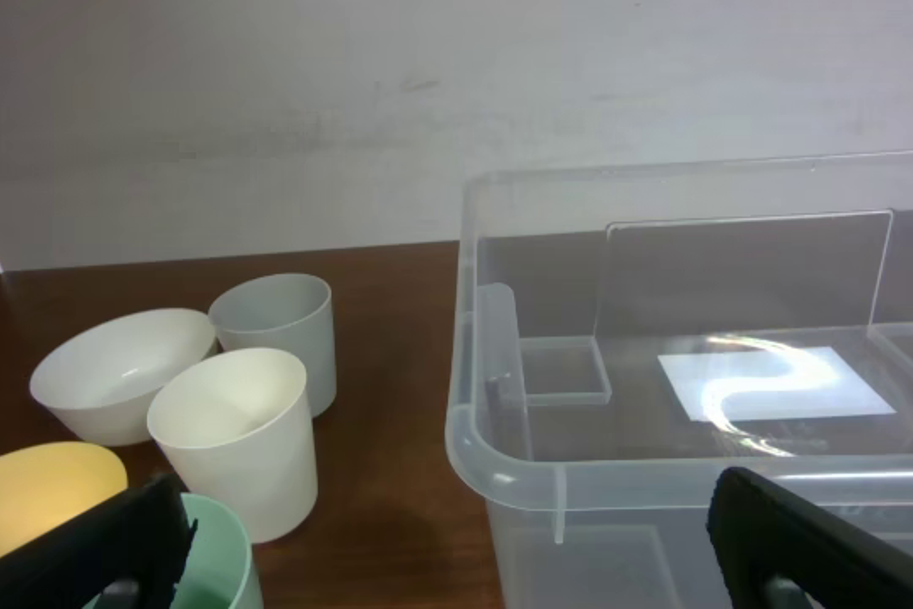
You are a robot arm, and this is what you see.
the white bowl at <102, 374> depth along approach from the gripper tips ... 0.268 m
the container at <683, 345> forward offset from the gripper tips along the gripper's pointing direction ... 0.287 m
left or right from the jaws to the white bowl at <102, 374> ... left
